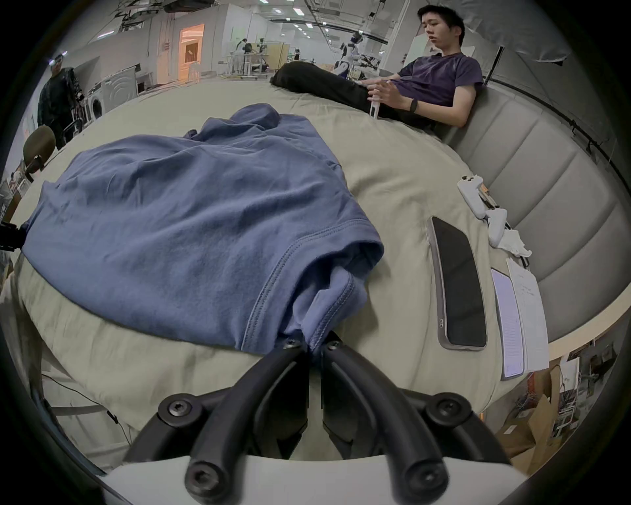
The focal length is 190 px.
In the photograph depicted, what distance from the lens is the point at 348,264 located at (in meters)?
0.14

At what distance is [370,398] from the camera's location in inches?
1.98

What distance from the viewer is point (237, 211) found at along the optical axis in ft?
0.44

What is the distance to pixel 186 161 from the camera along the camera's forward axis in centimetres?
15.7

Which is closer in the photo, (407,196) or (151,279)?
(151,279)

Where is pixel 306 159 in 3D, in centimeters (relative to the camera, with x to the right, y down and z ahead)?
(-1.0, -9.8, 18.1)

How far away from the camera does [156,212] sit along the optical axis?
0.424ft

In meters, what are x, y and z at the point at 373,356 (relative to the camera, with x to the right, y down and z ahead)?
(0.040, 0.073, 0.115)

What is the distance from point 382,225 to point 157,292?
0.21 metres

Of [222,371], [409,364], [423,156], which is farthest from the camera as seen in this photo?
[423,156]

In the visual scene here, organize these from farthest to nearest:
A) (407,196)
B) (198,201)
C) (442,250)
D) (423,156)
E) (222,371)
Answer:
1. (423,156)
2. (407,196)
3. (442,250)
4. (198,201)
5. (222,371)

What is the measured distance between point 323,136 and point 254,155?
16.2 centimetres

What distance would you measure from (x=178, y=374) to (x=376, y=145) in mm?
428

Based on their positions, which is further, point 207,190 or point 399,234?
point 399,234

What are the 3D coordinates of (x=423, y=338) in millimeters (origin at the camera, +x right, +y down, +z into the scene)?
(90, 71, 128)

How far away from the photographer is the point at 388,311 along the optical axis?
136 millimetres

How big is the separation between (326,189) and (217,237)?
3.92 inches

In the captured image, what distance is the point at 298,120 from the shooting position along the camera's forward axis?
0.28m

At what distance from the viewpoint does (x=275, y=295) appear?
108 mm

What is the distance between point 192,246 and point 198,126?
0.29m

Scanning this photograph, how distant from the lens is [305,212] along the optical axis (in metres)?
0.15

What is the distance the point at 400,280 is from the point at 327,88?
27.59 inches

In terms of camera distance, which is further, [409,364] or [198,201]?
[198,201]
